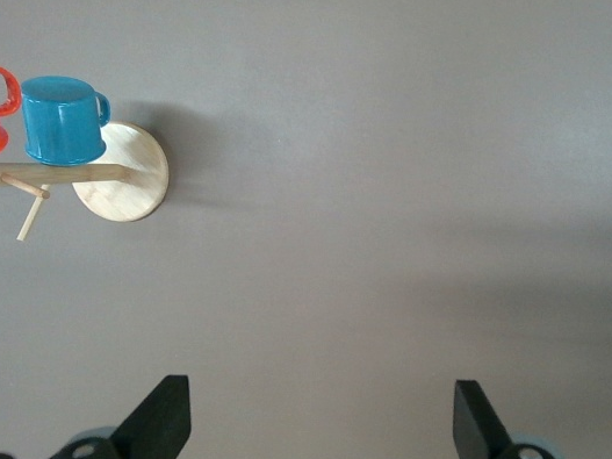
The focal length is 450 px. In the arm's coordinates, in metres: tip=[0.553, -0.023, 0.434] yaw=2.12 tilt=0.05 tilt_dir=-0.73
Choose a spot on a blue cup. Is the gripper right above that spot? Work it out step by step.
Blue cup: at (64, 113)
Where the gripper would land: (359, 248)
Gap right in the image ≈ -0.278 m
Gap up in the image ≈ 0.157 m
Image right, in the arm's axes = (cos(yaw), sin(yaw)) = (cos(2.12), sin(2.12)) = (-0.522, 0.853)
Image up, in the arm's axes = (-sin(yaw), cos(yaw)) = (-0.853, -0.522)
Move = gap right · image right + gap up · image up = -0.278 · (-0.522, 0.853) + 0.157 · (-0.853, -0.522) = (0.011, -0.319) m
New position = tip + move = (0.553, -0.023) + (0.011, -0.319) = (0.564, -0.342) m
Length of the move = √(0.011² + (-0.319)²) = 0.319 m
Lined up (within 0.02 m)? 0.319 ≥ 0.02, so no
